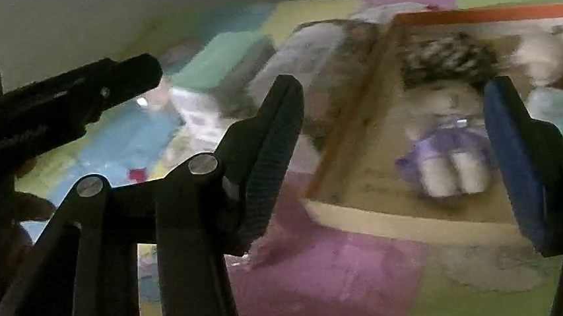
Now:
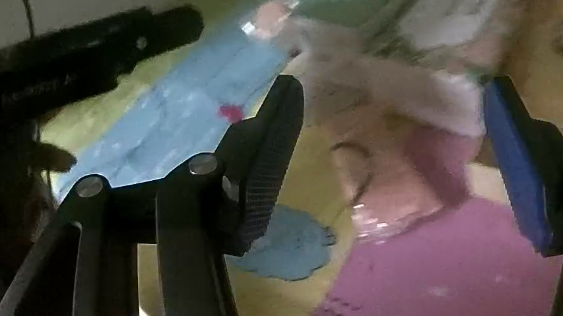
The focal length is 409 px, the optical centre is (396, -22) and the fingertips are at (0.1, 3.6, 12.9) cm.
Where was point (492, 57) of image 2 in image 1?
[323, 107]
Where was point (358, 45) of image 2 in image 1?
[219, 109]
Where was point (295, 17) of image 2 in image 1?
[173, 90]
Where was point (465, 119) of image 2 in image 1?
[307, 163]
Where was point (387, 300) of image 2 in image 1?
out of view
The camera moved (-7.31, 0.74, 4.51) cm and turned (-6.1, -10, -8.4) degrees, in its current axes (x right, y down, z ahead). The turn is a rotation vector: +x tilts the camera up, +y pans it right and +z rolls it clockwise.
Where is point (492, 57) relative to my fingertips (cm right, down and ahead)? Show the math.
In image 1: (323, 107)
Lens distortion: too large to triangulate
Estimated depth ≈ 24.1 cm
Right of the camera ≈ 5.8 cm
Down from the camera ≈ 4.8 cm
From the fingertips = (right, down, depth) − fingertips = (5.8, 4.8, 24.1) − (0.1, 3.6, 12.9) = (5.7, 1.2, 11.2) cm
Between the fingers? no
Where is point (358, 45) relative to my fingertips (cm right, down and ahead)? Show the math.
In image 1: (219, 109)
Lens distortion: too large to triangulate
Estimated depth ≈ 27.3 cm
Right of the camera = (x − centre x) × depth ÷ focal length = (358 − 396) × 27.3 ÷ 409 = -2.5 cm
Down from the camera = (y − centre y) × depth ÷ focal length = (45 − (-22)) × 27.3 ÷ 409 = 4.5 cm
From the fingertips = (right, down, depth) − fingertips = (-2.5, 4.5, 27.3) − (0.1, 3.6, 12.9) = (-2.6, 0.9, 14.4) cm
Between the fingers? no
